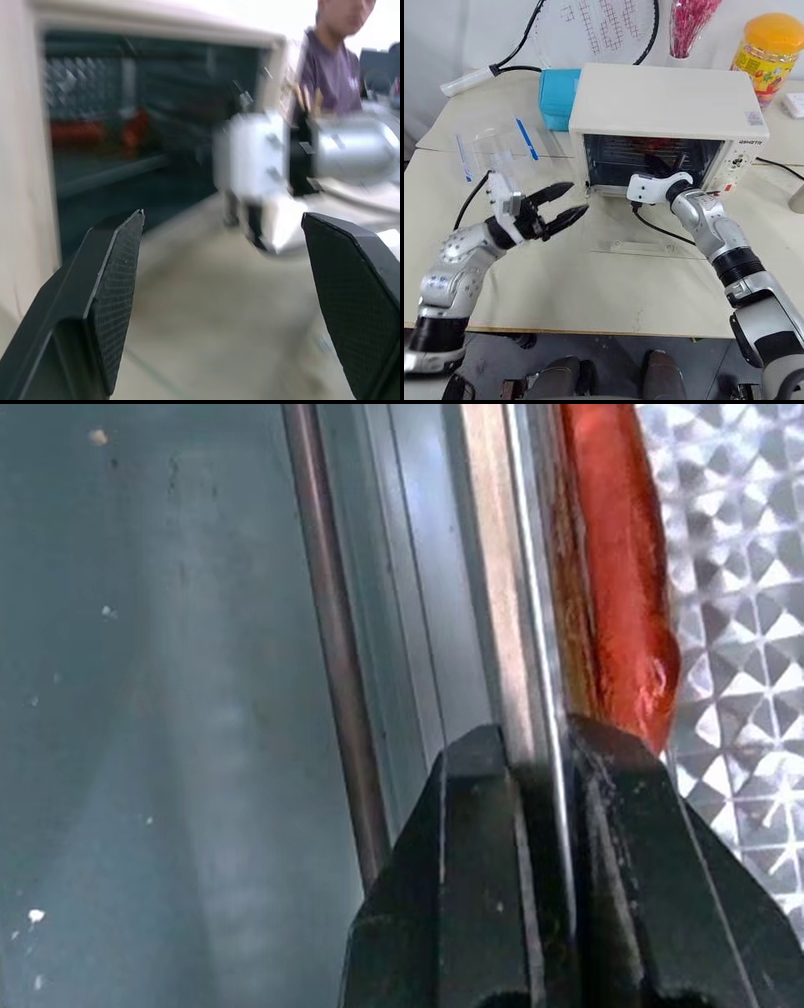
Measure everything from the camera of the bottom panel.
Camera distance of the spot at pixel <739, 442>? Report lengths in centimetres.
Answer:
23.1 centimetres
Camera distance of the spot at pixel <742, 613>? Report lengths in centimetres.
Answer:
23.5 centimetres
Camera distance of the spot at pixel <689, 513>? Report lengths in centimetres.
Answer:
23.6 centimetres
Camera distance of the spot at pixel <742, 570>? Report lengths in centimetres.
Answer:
23.4 centimetres
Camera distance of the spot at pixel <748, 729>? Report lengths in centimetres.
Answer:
22.8 centimetres
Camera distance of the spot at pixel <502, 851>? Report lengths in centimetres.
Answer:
6.6 centimetres
